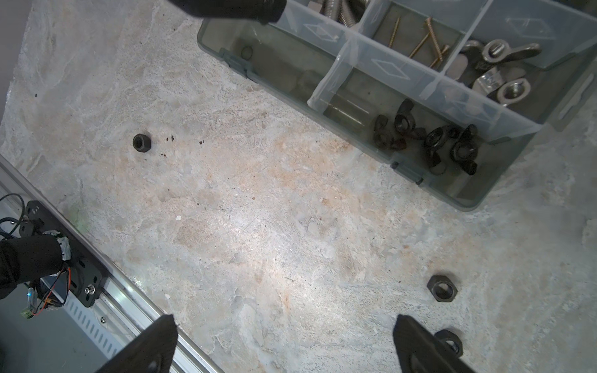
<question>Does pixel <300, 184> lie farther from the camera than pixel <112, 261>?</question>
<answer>no</answer>
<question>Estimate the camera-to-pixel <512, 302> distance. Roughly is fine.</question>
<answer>about 0.22 meters</answer>
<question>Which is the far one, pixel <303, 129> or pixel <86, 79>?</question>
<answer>pixel <86, 79></answer>
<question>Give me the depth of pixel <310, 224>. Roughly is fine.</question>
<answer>about 0.26 meters</answer>
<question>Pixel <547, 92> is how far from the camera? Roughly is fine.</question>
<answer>about 0.20 meters</answer>
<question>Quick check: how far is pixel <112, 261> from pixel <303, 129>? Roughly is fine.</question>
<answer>about 0.35 meters</answer>
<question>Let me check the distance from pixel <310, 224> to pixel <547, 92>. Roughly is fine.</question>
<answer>about 0.22 meters</answer>
